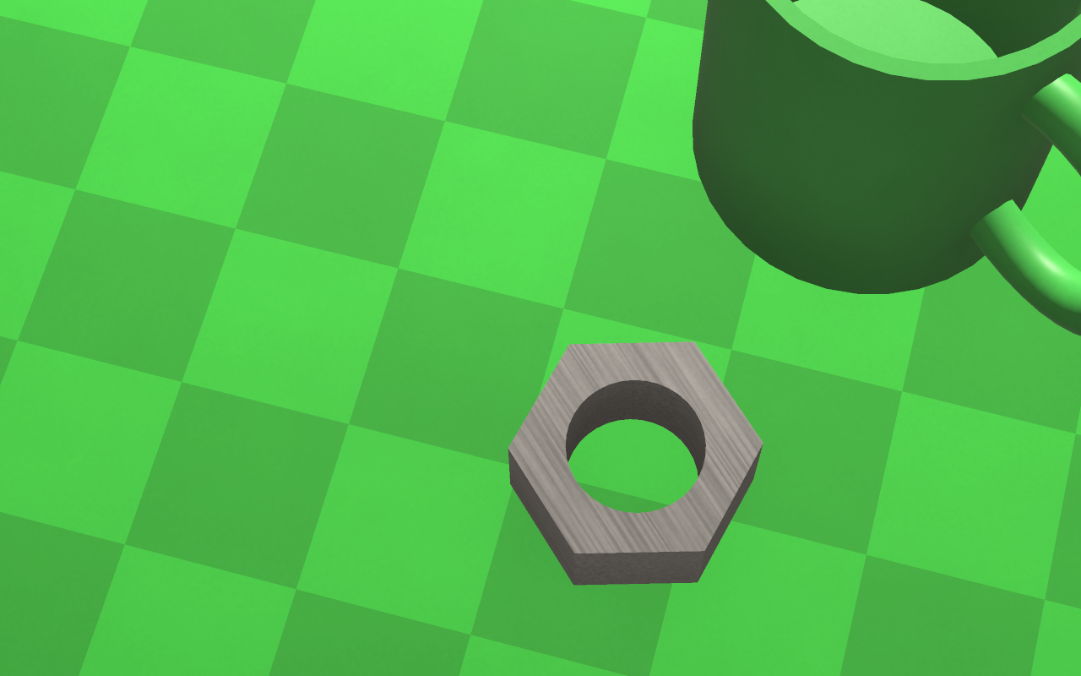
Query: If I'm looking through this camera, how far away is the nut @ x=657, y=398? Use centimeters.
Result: Maybe 39.0 centimeters.
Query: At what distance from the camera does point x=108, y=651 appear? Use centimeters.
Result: It's roughly 38.6 centimeters from the lens.
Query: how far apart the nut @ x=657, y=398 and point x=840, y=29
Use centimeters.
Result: 8.9 centimeters or so.
